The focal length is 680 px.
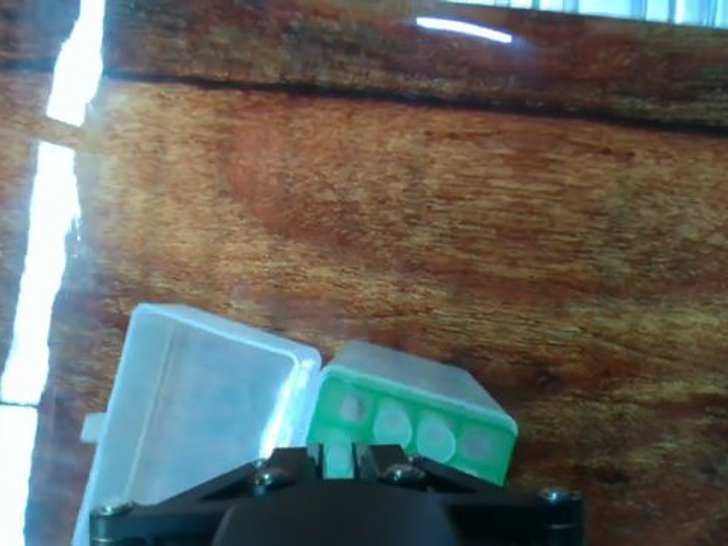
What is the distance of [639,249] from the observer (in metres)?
0.448

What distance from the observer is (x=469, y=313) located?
0.456 meters

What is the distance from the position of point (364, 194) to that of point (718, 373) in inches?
10.08

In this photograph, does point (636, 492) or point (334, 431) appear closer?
point (334, 431)

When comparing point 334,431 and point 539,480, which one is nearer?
point 334,431

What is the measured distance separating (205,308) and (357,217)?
121mm

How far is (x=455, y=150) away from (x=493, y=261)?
7.7cm

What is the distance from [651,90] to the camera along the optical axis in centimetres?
44.1

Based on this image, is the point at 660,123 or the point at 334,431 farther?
the point at 660,123

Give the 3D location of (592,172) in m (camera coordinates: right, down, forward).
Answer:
(0.147, -0.065, 0.446)

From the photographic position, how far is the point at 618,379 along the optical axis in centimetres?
45.4

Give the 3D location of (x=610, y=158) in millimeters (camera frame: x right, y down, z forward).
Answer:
(158, -74, 445)

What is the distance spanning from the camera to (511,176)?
448 millimetres

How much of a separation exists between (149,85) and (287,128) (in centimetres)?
9.7

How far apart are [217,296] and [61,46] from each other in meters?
0.198

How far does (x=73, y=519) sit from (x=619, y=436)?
1.234 ft

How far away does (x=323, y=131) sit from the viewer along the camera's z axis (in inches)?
17.81

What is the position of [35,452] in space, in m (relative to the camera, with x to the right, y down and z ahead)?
(-0.229, 0.125, 0.476)

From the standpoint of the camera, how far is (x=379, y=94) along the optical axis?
44.9 cm

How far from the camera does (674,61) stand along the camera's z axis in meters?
0.439

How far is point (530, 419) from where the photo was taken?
0.458 metres
